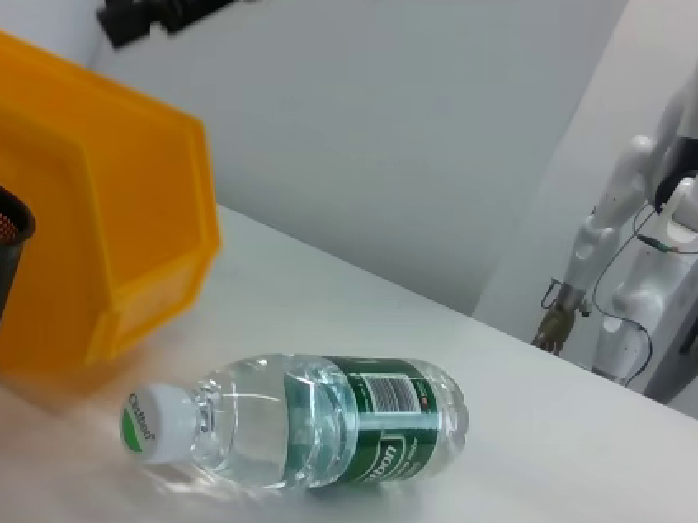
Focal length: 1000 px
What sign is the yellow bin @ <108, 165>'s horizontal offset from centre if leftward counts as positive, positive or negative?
positive
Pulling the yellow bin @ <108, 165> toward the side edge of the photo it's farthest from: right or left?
right
